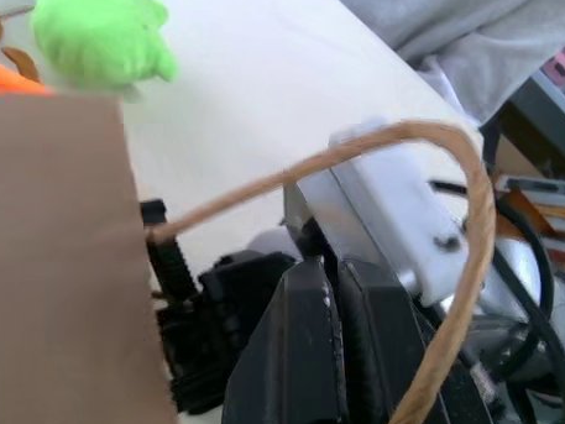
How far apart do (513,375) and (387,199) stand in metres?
0.15

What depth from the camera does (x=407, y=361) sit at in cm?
6.3

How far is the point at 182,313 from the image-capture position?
175mm

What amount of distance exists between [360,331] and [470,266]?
1.8 cm

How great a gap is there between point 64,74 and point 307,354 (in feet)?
0.91

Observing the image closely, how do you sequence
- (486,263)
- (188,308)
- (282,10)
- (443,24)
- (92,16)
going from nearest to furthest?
(486,263)
(188,308)
(92,16)
(282,10)
(443,24)

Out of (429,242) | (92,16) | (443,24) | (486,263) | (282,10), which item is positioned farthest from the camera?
(443,24)

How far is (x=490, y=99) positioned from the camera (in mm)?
733

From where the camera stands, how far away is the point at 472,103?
0.74 metres

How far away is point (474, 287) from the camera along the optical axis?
0.07m

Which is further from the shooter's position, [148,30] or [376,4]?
[376,4]

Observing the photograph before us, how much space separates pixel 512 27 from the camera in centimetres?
69.1

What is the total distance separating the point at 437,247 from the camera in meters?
0.12

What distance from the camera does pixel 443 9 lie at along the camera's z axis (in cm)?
71.1

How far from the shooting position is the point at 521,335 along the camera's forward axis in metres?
0.21

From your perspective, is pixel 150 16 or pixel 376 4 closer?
pixel 150 16

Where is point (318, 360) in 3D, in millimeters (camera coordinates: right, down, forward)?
(5, 19, 62)

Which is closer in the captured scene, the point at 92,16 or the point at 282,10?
the point at 92,16

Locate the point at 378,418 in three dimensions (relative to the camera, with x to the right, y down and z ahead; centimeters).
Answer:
(1.2, 2.6, 5.9)

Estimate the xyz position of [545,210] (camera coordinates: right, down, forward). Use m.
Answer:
(0.716, -0.003, 1.318)

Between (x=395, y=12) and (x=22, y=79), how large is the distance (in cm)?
62.0

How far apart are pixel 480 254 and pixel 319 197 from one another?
0.07 m

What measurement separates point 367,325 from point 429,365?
1.1cm
